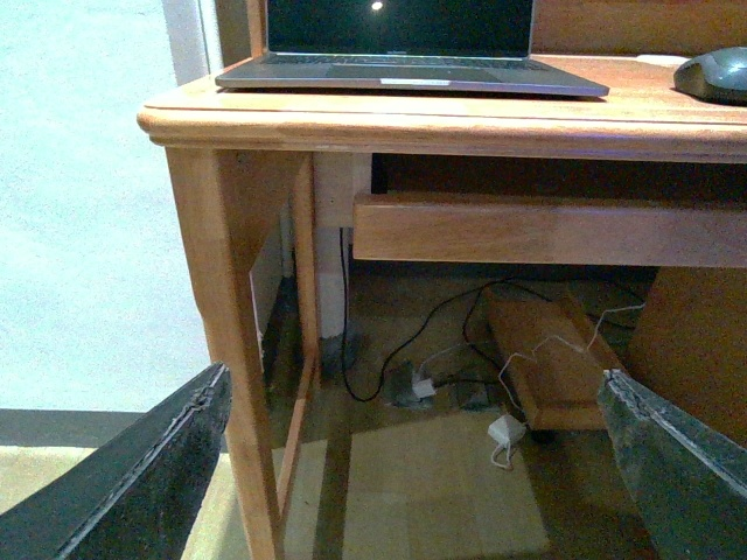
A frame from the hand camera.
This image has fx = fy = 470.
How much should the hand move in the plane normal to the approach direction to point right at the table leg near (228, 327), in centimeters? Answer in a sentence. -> Aligning the claw with the table leg near (228, 327) in the gripper frame takes 13.2 centimeters left and 16.0 centimeters down.
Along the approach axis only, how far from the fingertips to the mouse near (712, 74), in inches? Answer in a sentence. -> Looking down the gripper's axis, the fingertips are behind the mouse near (712, 74) by 12.5 inches.
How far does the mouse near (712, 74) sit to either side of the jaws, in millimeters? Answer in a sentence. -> The left/right displacement of the mouse near (712, 74) relative to the tool tip is 256 millimeters right.
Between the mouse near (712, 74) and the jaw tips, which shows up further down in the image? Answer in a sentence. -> In the image, the jaw tips appear further down.
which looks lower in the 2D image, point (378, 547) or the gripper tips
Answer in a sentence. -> Point (378, 547) is lower in the 2D image.
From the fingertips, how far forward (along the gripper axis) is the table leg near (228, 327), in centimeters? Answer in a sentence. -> The remaining forward travel before the fingers are even with the table leg near (228, 327) is 25.1 centimeters.
